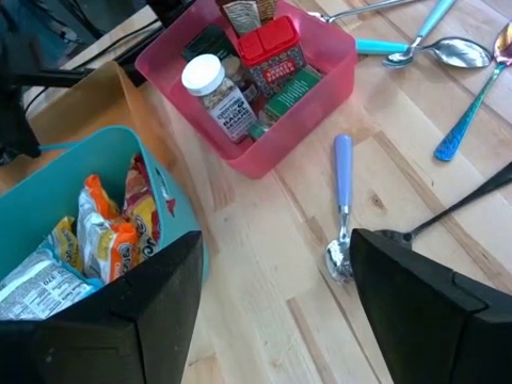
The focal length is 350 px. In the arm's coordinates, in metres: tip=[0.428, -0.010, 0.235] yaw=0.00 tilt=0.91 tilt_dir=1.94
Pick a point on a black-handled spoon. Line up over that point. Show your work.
Black-handled spoon: pixel (476, 192)
Going straight down, the gripper lands at: (378, 321)
Gap right in the picture ≈ 0.102 m
Gap up in the picture ≈ 0.105 m
Picture right, in the arm's axes = (cos(yaw), sin(yaw)) = (cos(0.00), sin(0.00)) = (1.000, 0.000)
Picture up, in the arm's axes = (-sin(yaw), cos(yaw)) = (0.000, 1.000)
Move = gap right × picture right + gap up × picture up = 0.102 × (1.000, 0.000) + 0.105 × (0.000, 1.000) = (0.102, 0.105) m
New position = tip + move = (0.428, -0.010) + (0.102, 0.105) = (0.530, 0.095) m
Length of the move = √(0.102² + 0.105²) = 0.146 m
Lined up before moving (within 0.02 m)? 0.146 ≥ 0.02, so no
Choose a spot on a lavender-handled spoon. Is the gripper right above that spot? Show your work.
Lavender-handled spoon: pixel (340, 203)
Going straight down, the gripper lands at: (378, 321)
Gap right in the picture ≈ -0.018 m
Gap up in the picture ≈ 0.113 m
Picture right, in the arm's axes = (cos(yaw), sin(yaw)) = (cos(0.00), sin(0.00)) = (1.000, 0.000)
Picture up, in the arm's axes = (-sin(yaw), cos(yaw)) = (0.000, 1.000)
Move = gap right × picture right + gap up × picture up = -0.018 × (1.000, 0.000) + 0.113 × (0.000, 1.000) = (-0.018, 0.113) m
New position = tip + move = (0.428, -0.010) + (-0.018, 0.113) = (0.410, 0.103) m
Length of the move = √((-0.018)² + 0.113²) = 0.114 m
Lined up (within 0.02 m)? 0.114 ≥ 0.02, so no
